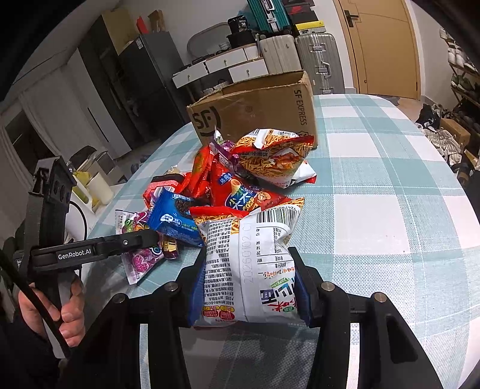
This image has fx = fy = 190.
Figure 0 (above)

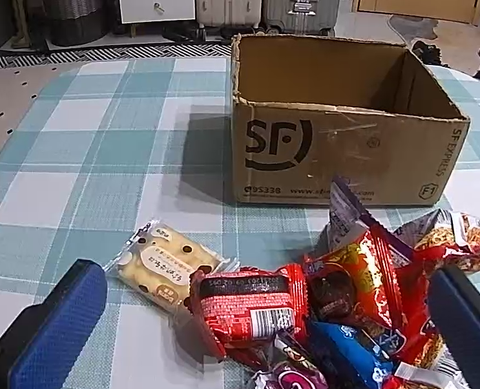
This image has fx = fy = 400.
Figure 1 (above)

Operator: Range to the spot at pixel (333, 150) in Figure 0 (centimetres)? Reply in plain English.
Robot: About 27.9cm from the camera.
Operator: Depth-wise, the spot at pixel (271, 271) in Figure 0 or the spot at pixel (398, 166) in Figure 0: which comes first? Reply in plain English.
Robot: That's the spot at pixel (271, 271) in Figure 0.
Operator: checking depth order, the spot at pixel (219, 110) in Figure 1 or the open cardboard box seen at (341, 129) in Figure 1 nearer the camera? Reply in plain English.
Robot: The open cardboard box seen at (341, 129) in Figure 1 is nearer the lens.
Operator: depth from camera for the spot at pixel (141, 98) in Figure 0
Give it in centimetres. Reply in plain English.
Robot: Its depth is about 208.6cm.
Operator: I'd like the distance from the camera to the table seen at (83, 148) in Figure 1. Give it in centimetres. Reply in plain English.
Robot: It's about 48.2cm away.
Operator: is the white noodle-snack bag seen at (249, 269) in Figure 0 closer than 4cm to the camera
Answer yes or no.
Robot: No.
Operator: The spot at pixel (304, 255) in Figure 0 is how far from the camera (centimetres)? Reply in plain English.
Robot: Depth: 17.9cm.
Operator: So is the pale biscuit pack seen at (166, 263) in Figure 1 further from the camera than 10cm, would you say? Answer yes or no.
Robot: Yes.
